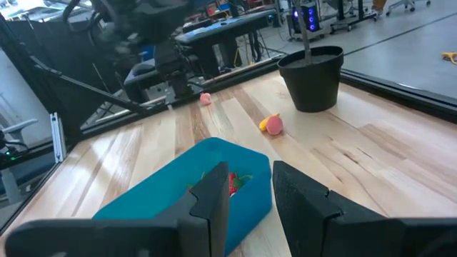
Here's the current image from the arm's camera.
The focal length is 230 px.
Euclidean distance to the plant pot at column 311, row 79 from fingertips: 34.7 cm
